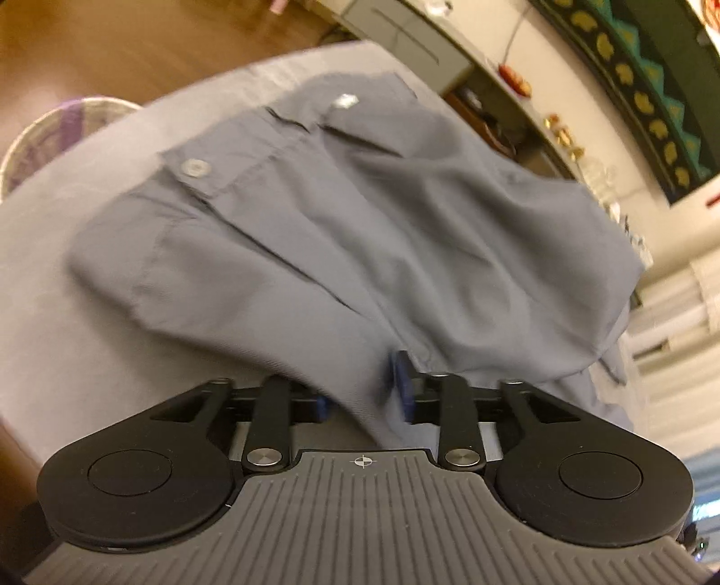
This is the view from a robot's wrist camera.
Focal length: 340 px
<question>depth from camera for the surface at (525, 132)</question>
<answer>Around 1.57 m</answer>
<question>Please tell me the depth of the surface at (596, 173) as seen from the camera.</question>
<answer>Around 1.49 m</answer>
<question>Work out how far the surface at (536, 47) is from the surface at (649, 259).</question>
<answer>Around 1.58 m</answer>
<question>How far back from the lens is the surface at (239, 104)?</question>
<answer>Around 0.28 m</answer>
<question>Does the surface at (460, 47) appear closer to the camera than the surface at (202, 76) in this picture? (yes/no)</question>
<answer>No</answer>
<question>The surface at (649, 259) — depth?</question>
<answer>Around 1.71 m</answer>
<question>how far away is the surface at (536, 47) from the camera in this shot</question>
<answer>Around 1.32 m</answer>
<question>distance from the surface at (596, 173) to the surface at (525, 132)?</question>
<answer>Around 0.47 m</answer>
